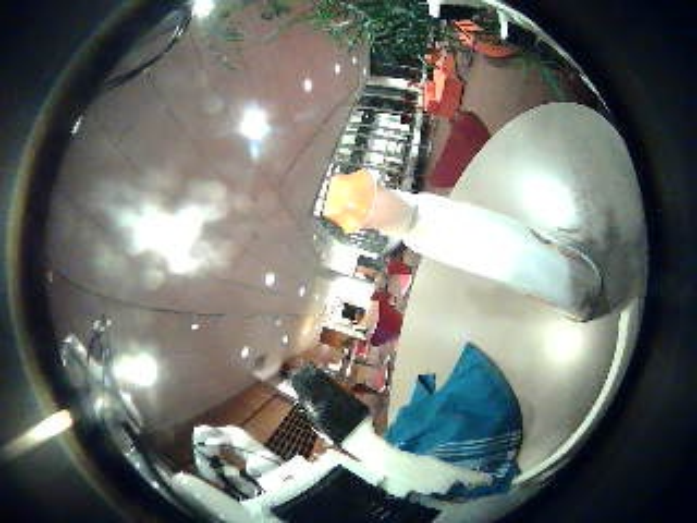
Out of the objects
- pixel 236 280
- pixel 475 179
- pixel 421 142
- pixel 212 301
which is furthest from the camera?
pixel 421 142

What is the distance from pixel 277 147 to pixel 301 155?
84.1 centimetres

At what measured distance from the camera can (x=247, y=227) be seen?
8.775ft

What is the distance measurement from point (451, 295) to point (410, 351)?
29.4 centimetres

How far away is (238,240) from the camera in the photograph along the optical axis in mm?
2550

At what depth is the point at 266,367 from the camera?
380.7 cm

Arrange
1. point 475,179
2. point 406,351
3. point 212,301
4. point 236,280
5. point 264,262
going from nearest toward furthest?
point 475,179
point 406,351
point 212,301
point 236,280
point 264,262

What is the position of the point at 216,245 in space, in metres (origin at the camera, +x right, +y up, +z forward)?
(-2.028, 0.182, 2.149)

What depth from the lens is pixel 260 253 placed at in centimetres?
313.4

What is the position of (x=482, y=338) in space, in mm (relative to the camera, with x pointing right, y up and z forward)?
(243, -148, 225)

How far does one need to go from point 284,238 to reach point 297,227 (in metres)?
0.549

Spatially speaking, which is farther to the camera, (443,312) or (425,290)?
(425,290)

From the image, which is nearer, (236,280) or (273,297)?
(236,280)

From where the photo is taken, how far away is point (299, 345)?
18.247ft

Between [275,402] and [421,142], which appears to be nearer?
[275,402]

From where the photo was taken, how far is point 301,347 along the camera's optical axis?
5.711 meters

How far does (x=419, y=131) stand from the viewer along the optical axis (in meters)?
4.376

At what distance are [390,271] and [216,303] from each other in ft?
9.338

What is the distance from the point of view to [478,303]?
0.274 m

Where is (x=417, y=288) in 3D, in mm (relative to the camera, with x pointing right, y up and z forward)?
(316, -145, 714)

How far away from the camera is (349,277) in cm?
615.7

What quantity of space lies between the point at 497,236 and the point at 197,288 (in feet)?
9.705

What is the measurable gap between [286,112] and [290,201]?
202.5cm
